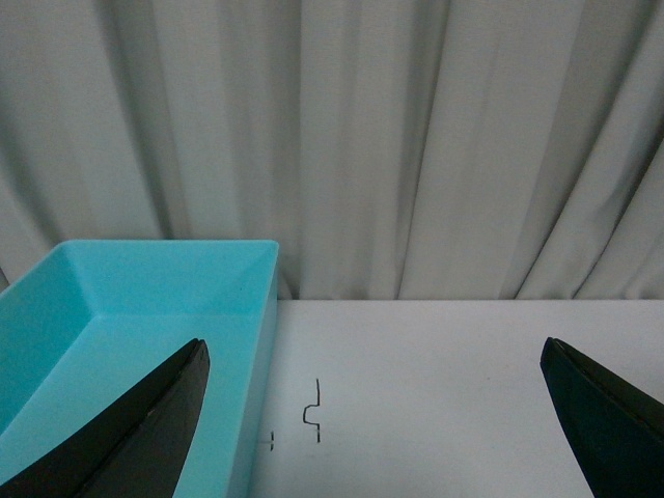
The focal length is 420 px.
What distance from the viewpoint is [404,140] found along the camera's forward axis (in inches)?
16.53

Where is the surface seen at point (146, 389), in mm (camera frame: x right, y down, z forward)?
(-35, 26, 78)

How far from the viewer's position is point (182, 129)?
402mm

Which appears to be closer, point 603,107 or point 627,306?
point 603,107

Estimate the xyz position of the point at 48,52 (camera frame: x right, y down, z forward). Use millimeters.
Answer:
(-247, -177, 358)

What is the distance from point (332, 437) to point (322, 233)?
0.213 metres

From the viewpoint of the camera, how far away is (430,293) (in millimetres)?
530

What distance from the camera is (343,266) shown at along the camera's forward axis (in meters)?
0.507

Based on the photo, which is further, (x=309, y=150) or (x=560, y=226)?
(x=560, y=226)

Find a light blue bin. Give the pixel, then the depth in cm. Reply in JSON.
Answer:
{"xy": [126, 312], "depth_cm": 49.3}

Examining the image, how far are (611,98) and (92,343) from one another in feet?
1.952

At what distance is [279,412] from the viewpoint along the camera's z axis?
387 mm

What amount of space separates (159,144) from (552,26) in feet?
1.251

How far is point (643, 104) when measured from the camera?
38.5 cm

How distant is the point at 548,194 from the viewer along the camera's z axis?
0.456 meters

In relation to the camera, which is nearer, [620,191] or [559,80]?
[559,80]

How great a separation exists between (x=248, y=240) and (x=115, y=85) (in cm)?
18.9

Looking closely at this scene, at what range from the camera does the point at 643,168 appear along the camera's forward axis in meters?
0.445
